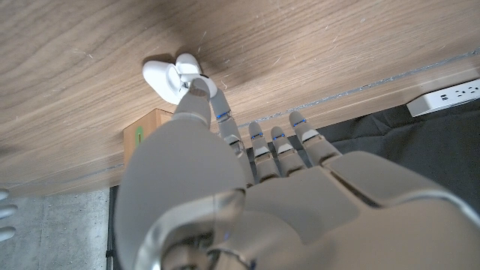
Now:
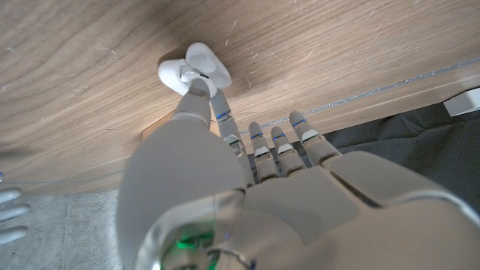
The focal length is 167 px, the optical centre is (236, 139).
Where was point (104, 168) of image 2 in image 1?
[84, 167]
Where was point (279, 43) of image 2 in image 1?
[248, 50]
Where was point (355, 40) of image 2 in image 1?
[316, 49]
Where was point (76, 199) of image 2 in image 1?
[54, 201]
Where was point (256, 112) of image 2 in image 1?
[235, 112]
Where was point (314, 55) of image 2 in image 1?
[282, 61]
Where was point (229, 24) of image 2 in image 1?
[200, 34]
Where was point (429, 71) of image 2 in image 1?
[387, 77]
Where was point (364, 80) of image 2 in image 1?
[331, 84]
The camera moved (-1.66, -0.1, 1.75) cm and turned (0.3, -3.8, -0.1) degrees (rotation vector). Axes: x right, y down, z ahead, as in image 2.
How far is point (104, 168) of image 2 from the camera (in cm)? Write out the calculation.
In image 1: (84, 167)
Lens distortion: small
Corrected for the turn = (84, 167) rotated by (-0.3, 3.8, 0.1) degrees = (103, 166)
Disparity in y = 166 - 168 = -2 px, too small to triangulate
Estimated depth ≈ 42.1 cm
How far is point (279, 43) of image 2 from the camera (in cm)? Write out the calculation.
In image 1: (248, 50)
Lens distortion: small, but non-square pixels can throw off triangulation
Estimated depth ≈ 15.9 cm
